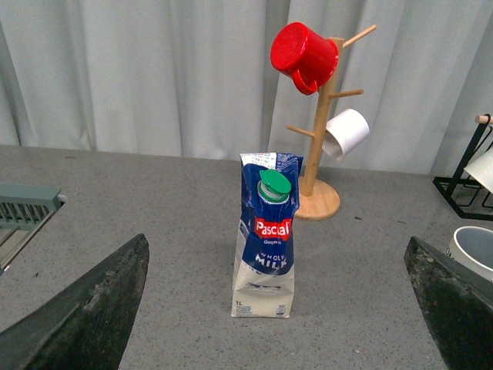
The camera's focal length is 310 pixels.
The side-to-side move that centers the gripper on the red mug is 6.4 centimetres right.
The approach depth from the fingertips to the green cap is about 17.0 centimetres.
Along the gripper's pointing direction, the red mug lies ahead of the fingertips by 34.6 centimetres.
